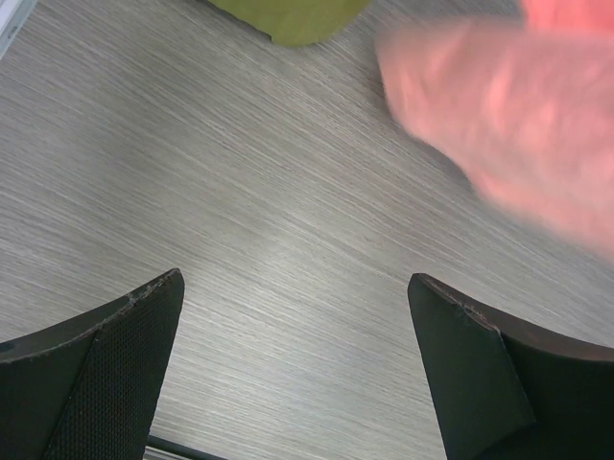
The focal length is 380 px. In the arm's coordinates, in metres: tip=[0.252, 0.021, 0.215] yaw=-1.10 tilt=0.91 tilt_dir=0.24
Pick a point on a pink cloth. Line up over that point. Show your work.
Pink cloth: at (514, 101)
Going straight down, the gripper lands at: (237, 250)
Error right in the picture ~ 0.165 m
Error up in the picture ~ 0.106 m
Picture right, in the arm's axes = (cos(yaw), sin(yaw)) = (cos(-1.10), sin(-1.10)) = (0.454, -0.891)
Picture up, in the arm's axes = (-sin(yaw), cos(yaw)) = (0.891, 0.454)
Move = error right * picture right + error up * picture up = 0.165 * (0.454, -0.891) + 0.106 * (0.891, 0.454) = (0.169, -0.099) m
New position = tip + move = (0.252, 0.021) + (0.169, -0.099) = (0.421, -0.078) m
Distance to move = sqrt(0.169**2 + (-0.099)**2) = 0.196 m
Lined up before moving (within 0.02 m)? 0.196 >= 0.02, so no
